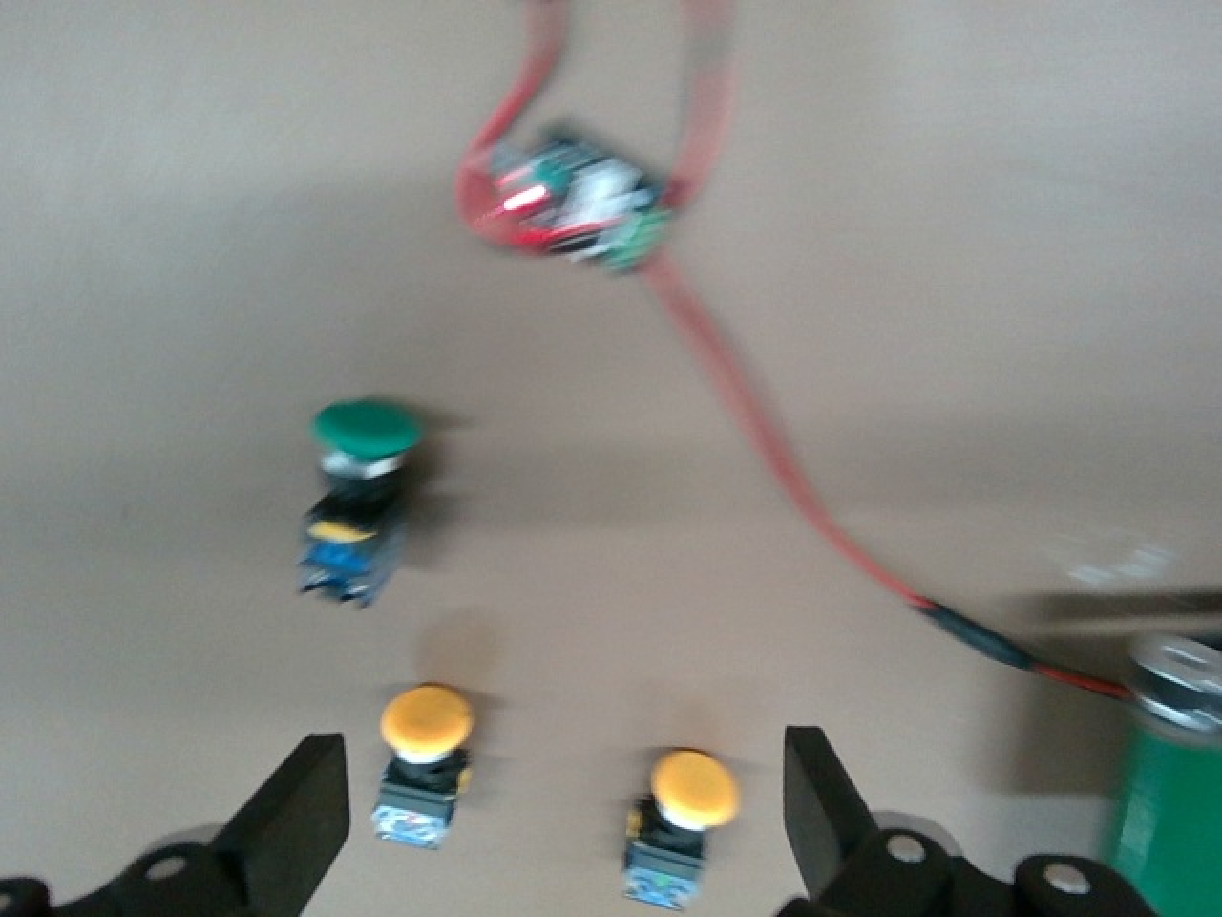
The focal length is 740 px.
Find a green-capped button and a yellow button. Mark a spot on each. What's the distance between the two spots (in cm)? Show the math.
Green-capped button: pixel (367, 428), depth ≈ 28.5 cm
Yellow button: pixel (694, 784), depth ≈ 34.6 cm
Offset in the image plane ≈ 21.0 cm
Depth offset = 34.6 − 28.5 = 6.1 cm
Distance = √(offset in the image plane² + depth offset²) = √(21.0² + 6.1²) = 21.9 cm
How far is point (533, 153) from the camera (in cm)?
25.5
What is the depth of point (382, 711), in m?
0.37
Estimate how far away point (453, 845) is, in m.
0.41
